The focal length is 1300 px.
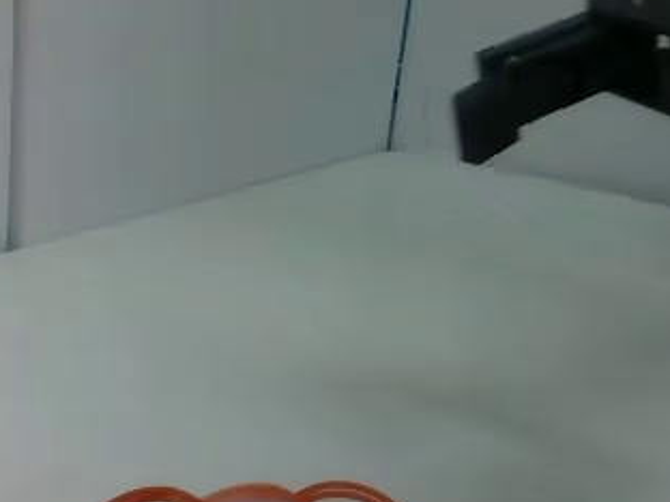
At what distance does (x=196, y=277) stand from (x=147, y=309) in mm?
53

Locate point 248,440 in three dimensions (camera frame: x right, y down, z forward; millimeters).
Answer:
(-31, 67, 458)

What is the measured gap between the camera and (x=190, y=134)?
2.375 feet

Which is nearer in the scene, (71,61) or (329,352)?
(329,352)

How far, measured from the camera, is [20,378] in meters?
0.488

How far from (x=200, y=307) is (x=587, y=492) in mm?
207

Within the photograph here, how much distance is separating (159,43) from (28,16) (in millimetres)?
97

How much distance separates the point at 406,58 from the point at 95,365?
0.460m

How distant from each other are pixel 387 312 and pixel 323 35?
0.870ft

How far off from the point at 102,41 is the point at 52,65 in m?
0.035

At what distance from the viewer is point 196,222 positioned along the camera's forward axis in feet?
2.331

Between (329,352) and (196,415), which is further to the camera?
(329,352)

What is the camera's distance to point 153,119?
2.271 ft

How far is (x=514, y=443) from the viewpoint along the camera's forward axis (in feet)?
1.577

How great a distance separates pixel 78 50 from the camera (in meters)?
0.628

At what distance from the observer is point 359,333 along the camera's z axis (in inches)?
22.52

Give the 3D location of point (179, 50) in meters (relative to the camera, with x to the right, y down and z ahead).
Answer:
(-0.083, -0.107, 0.695)

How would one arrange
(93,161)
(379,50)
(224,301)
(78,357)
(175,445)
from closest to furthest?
(175,445)
(78,357)
(224,301)
(93,161)
(379,50)

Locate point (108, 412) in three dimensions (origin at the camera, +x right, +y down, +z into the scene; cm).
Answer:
(-8.2, 5.9, 46.7)

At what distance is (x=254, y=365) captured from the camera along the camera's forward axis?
524mm

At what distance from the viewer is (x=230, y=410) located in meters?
0.481

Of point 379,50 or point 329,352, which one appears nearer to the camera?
point 329,352

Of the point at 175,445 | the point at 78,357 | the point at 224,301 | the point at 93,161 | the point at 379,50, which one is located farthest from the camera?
the point at 379,50
